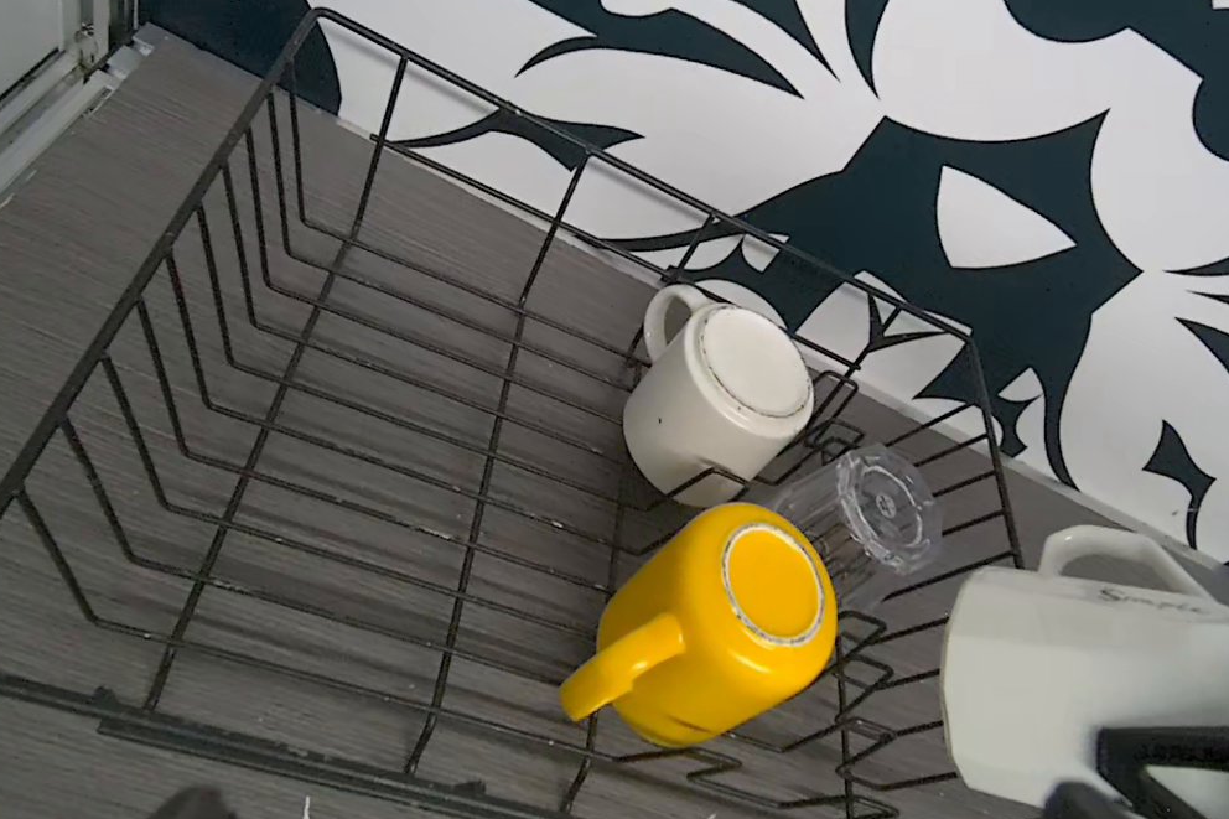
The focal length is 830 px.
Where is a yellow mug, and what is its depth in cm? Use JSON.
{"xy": [716, 631], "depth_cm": 32.7}
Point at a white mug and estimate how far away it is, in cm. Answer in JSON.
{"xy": [716, 409], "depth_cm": 42.6}
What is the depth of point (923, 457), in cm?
66.2
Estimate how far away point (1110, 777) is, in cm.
26.9
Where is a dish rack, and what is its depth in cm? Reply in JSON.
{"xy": [320, 517], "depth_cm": 40.2}
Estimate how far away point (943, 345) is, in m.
0.680
